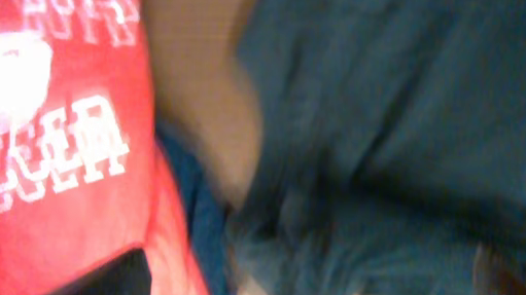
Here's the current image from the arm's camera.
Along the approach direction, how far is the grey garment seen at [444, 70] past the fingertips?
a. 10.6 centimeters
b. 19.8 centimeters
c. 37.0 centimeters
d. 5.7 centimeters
b
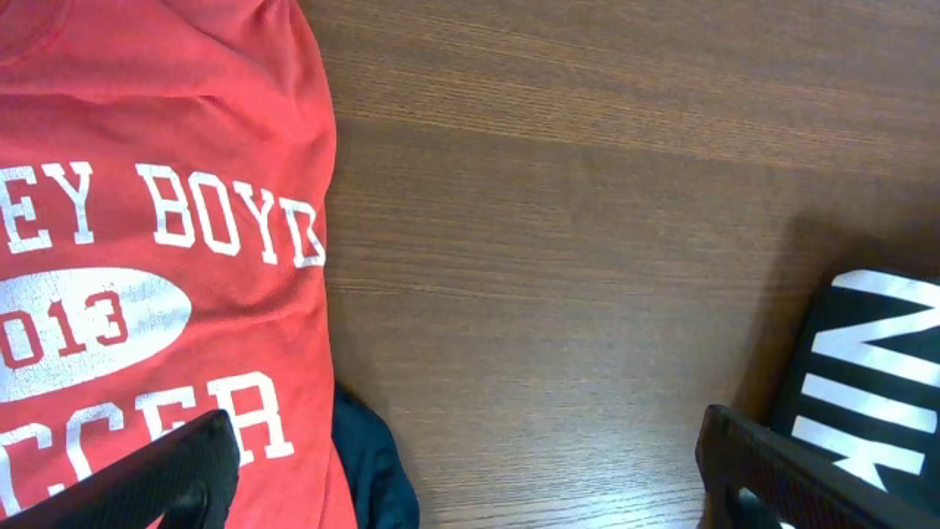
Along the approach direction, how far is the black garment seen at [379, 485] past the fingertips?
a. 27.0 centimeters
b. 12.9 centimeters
b
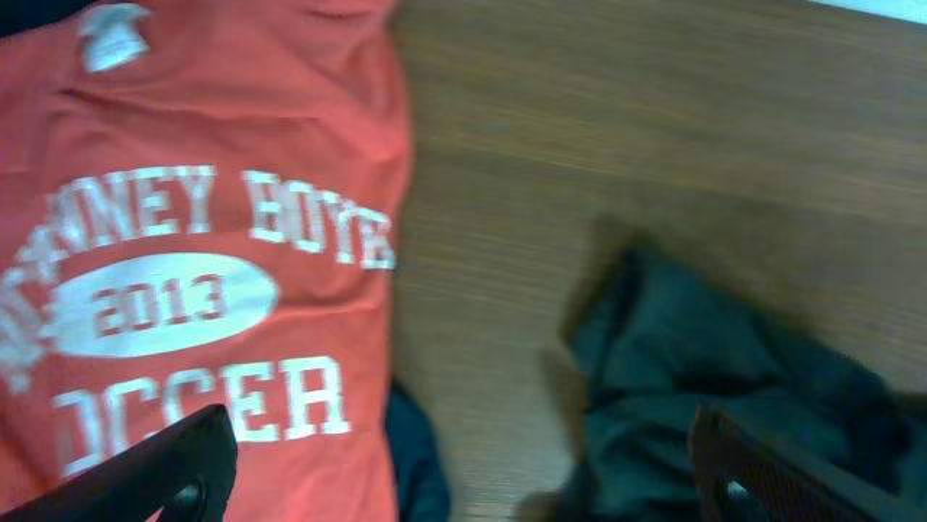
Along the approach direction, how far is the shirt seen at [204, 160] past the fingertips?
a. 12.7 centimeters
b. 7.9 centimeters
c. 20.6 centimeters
c
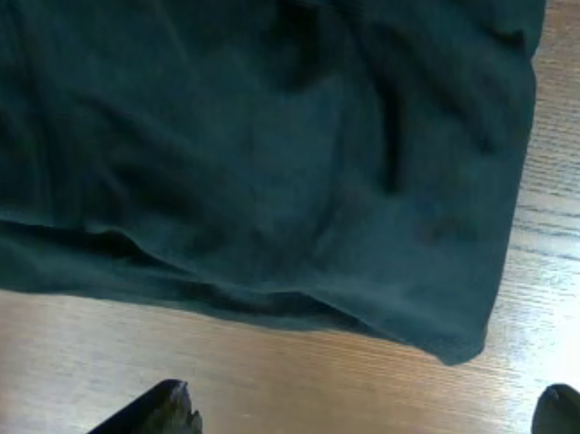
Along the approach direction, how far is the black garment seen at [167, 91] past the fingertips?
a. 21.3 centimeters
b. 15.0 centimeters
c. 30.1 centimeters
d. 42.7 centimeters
b
